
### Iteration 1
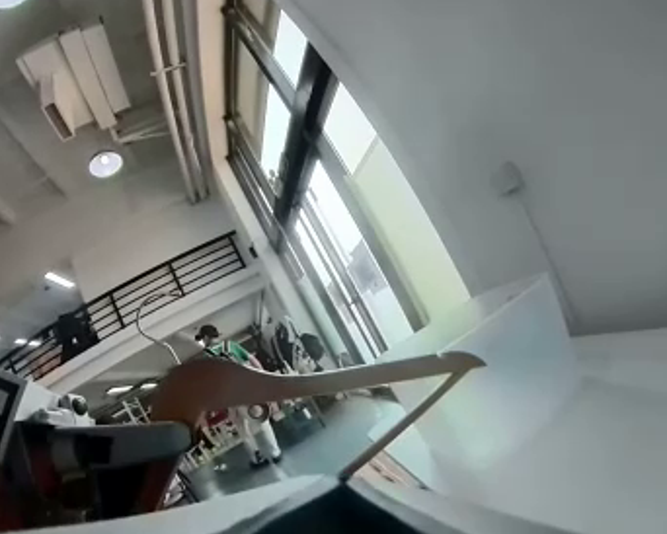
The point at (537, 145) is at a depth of 0.74 m.

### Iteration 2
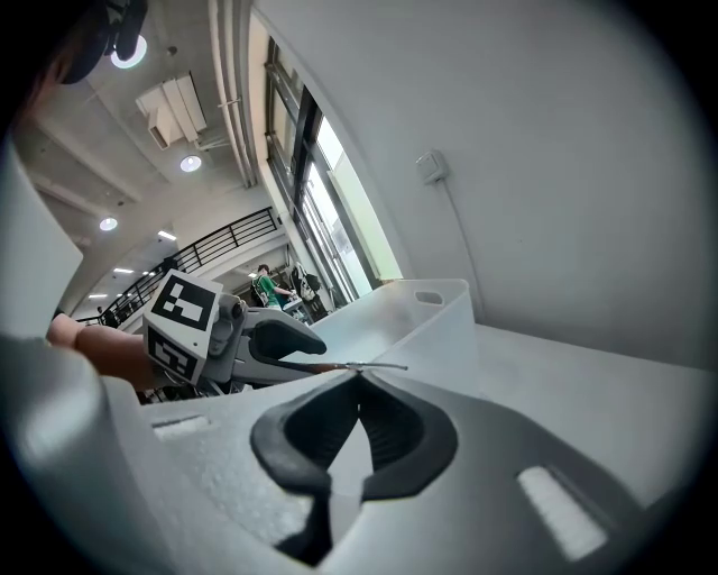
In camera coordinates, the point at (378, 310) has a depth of 0.44 m.
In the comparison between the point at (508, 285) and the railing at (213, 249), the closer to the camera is the point at (508, 285).
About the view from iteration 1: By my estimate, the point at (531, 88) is 0.69 m from the camera.

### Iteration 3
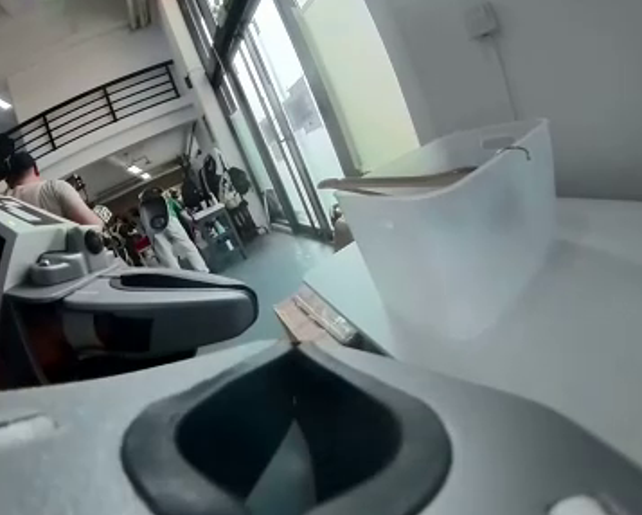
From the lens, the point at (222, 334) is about 0.14 m away.
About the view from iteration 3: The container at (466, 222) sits 0.31 m from the camera.
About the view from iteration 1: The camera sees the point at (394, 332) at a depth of 2.62 m.
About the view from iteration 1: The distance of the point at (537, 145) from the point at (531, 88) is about 0.16 m.
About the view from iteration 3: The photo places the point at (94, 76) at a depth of 3.21 m.
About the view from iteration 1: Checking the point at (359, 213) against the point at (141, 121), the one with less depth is the point at (359, 213).
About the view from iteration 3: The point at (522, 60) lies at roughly 0.54 m from the camera.
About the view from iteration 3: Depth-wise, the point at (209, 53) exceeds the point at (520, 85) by 2.34 m.
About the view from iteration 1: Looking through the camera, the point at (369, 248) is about 2.30 m away.
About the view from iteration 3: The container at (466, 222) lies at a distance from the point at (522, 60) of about 0.67 m.
